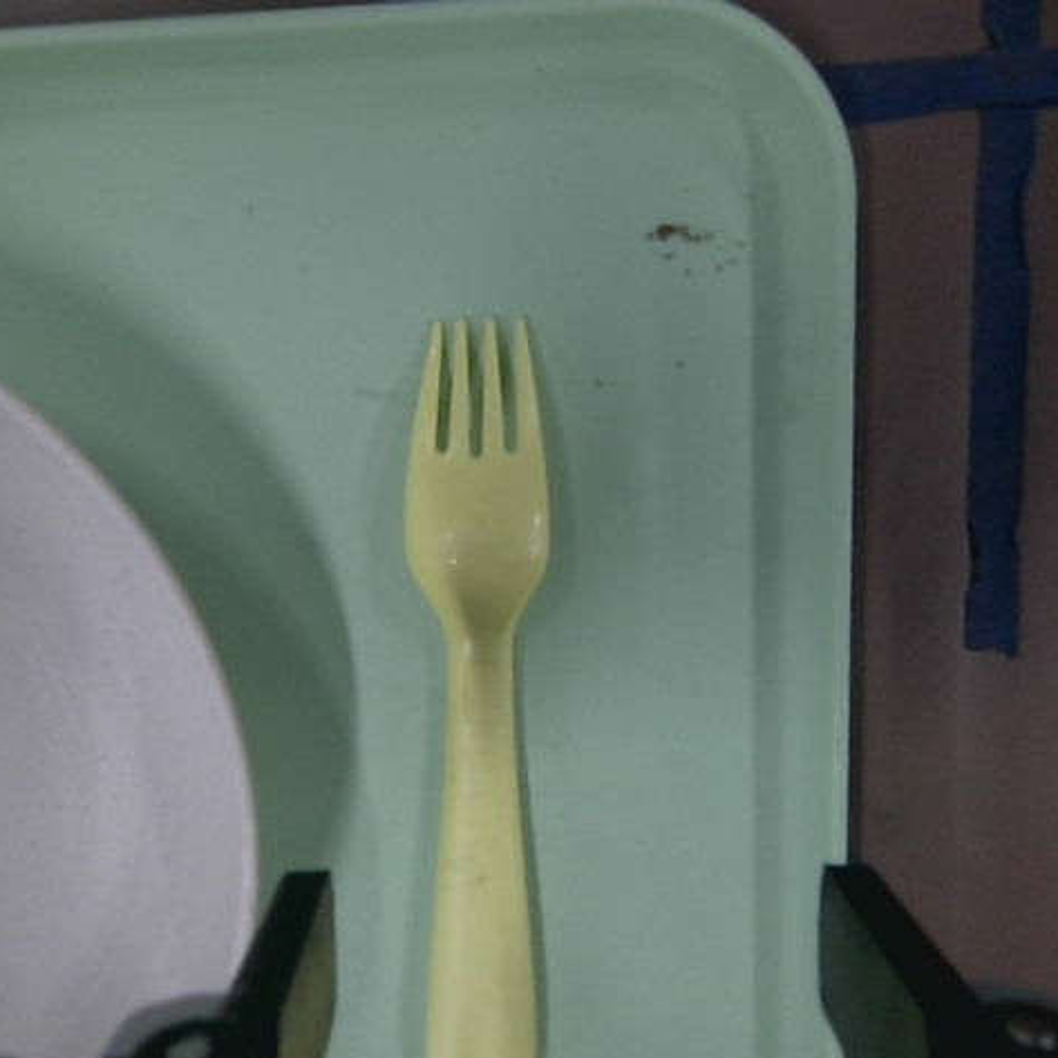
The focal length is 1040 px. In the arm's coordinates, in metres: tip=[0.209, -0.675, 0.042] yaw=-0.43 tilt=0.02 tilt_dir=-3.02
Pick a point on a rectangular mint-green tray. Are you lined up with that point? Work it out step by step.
Rectangular mint-green tray: pixel (195, 229)
Spot straight below the gripper: (564, 813)
Gap right in the picture ≈ -0.062 m
Gap up in the picture ≈ 0.111 m
Picture right, in the arm's axes = (cos(yaw), sin(yaw)) = (cos(-0.43), sin(-0.43)) = (0.909, -0.417)
Picture up, in the arm's axes = (-sin(yaw), cos(yaw)) = (0.417, 0.909)
Move = gap right * picture right + gap up * picture up = -0.062 * (0.909, -0.417) + 0.111 * (0.417, 0.909) = (-0.010, 0.127) m
New position = tip + move = (0.209, -0.675) + (-0.010, 0.127) = (0.199, -0.548) m
Length of the move = sqrt((-0.010)^2 + 0.127^2) = 0.127 m
Lined up (within 0.02 m)? 0.127 >= 0.02, so no
